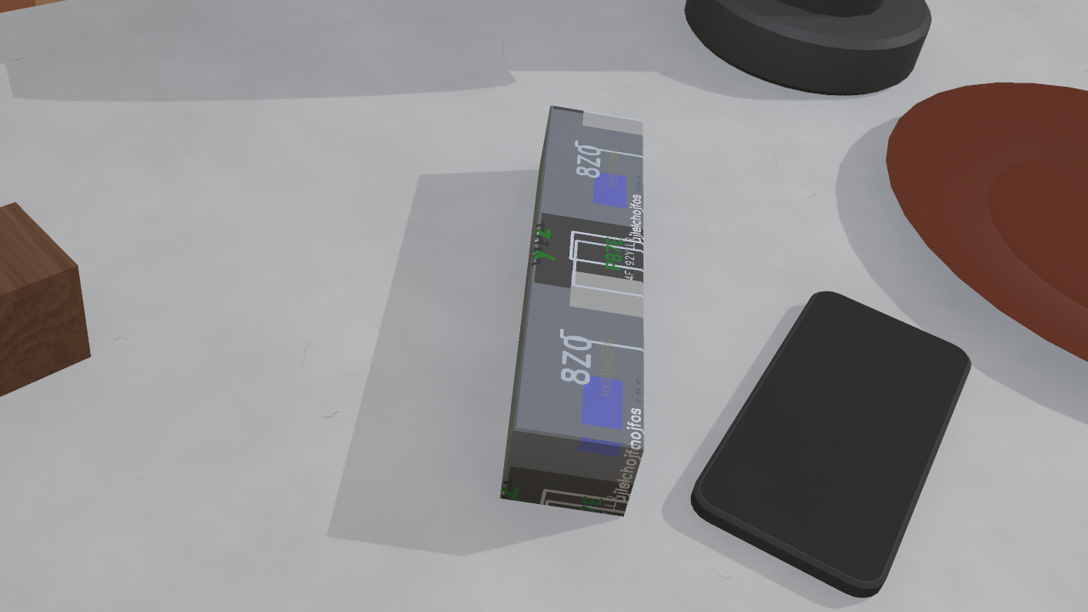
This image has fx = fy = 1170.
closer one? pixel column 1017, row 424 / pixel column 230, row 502 Pixel column 230, row 502
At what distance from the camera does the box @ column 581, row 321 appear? About 0.420 metres
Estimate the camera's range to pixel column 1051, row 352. About 0.506 metres
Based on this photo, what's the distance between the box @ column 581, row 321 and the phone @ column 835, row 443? About 0.105 metres
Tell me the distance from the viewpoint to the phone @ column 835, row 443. About 0.432 metres
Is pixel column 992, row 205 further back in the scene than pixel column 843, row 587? Yes
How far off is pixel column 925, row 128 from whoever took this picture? About 0.610 metres
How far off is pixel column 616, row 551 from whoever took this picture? About 0.390 metres
